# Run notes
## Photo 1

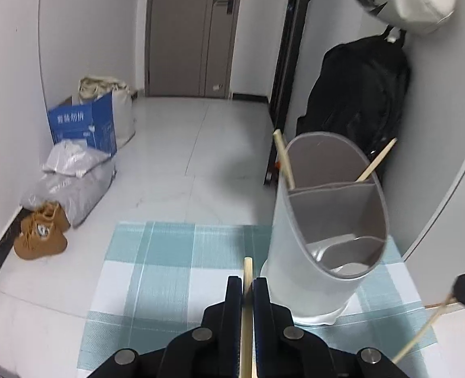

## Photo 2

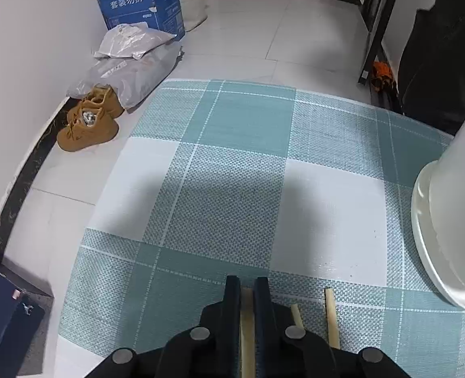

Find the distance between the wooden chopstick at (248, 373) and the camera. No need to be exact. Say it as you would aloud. nine centimetres
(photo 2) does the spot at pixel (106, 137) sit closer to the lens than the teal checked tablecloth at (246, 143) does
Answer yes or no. no
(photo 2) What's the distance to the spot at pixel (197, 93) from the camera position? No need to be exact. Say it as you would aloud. twenty centimetres
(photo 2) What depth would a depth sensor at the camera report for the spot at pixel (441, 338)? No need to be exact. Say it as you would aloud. nine centimetres
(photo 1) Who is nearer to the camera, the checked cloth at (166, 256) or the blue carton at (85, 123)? the checked cloth
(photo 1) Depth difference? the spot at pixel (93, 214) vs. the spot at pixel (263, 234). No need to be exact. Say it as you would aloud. fifty-nine centimetres
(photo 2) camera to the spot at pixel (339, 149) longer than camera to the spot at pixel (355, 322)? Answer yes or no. yes
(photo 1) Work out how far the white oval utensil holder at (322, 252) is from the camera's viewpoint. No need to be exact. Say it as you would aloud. nineteen centimetres
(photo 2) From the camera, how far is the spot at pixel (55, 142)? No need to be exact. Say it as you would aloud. eighty centimetres
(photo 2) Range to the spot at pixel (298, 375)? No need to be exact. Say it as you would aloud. five centimetres
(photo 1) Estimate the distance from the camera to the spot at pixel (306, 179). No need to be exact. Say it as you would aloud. twenty-three centimetres
